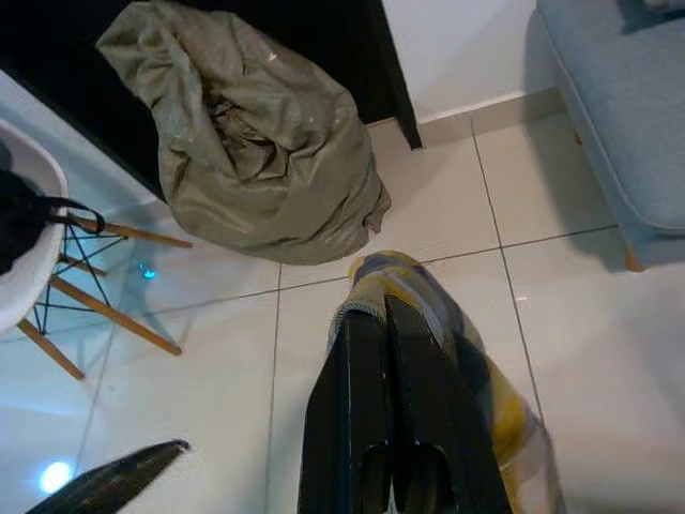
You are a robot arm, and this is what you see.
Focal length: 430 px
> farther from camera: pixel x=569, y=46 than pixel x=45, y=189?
No
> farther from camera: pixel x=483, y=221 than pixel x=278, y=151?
Yes
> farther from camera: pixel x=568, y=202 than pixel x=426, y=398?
Yes
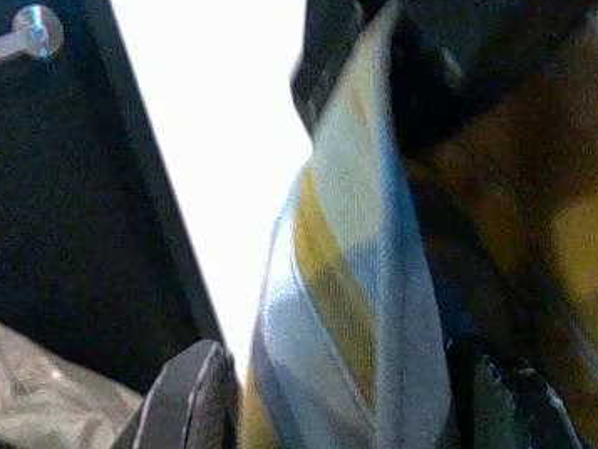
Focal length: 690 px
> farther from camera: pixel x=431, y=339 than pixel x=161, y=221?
No
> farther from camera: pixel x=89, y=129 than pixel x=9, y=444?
Yes
